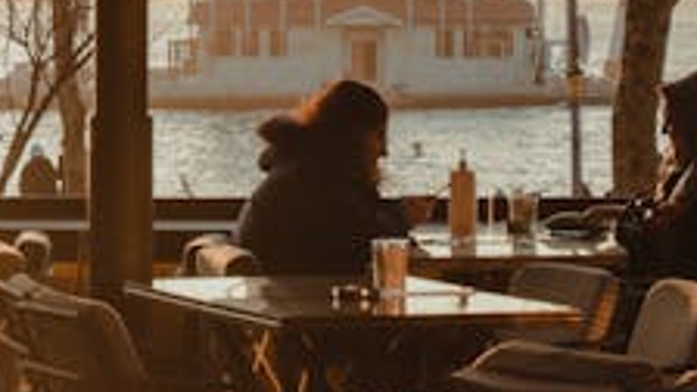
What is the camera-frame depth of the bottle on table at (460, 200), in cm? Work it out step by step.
Opposite edges: (462, 157), (462, 244)
Real size parallel to the image plane ≈ 26.2 cm
Apparent size = 244 - 157 = 87 px
Focal length ≈ 3250 px
Distance = focal length · real size / apparent size = 3250 · 26.2 / 87 = 978.7 cm
